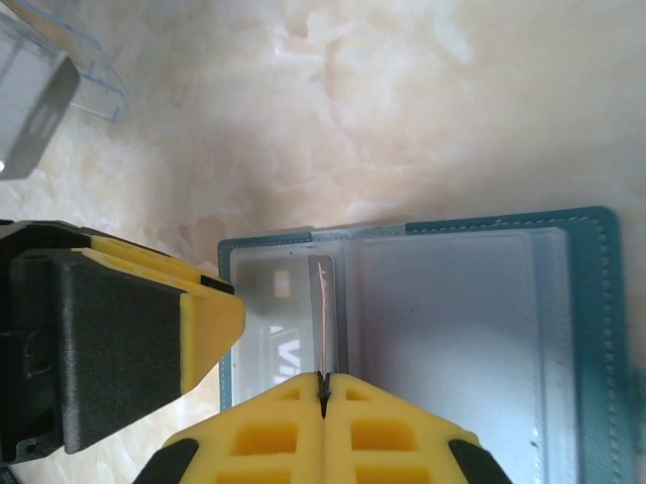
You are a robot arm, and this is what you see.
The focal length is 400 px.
Question: Between the flat blue-grey bifold wallet near (590,304) and the spot at pixel (62,125), what's the distance? Use centimeters. Tell me briefly.
Answer: approx 35.6 cm

Question: Between the spot at pixel (451,112) and the spot at pixel (507,184), what's the distance? Use centimeters. Tell me briefly.
Answer: approx 2.9 cm

Question: Between the spot at pixel (259,224) and the spot at pixel (553,303), what's the distance? Use centimeters. Tell me briefly.
Answer: approx 11.9 cm

Question: Between the spot at pixel (74,15) and the spot at pixel (164,415), what's the distance? Use centimeters. Tell me briefly.
Answer: approx 28.7 cm

Question: More than 8 cm between the camera and the flat blue-grey bifold wallet near (590,304)? (yes/no)
Answer: Yes

Question: Please tell me whether the spot at pixel (62,125) or the spot at pixel (553,303) is farther from the camera. Tell me briefly.
Answer: The spot at pixel (62,125) lies farther out.

Question: Which lies at a shorter distance from the camera: the spot at pixel (259,224) or the spot at pixel (74,15)? Tell me briefly.
Answer: The spot at pixel (259,224) is closer.

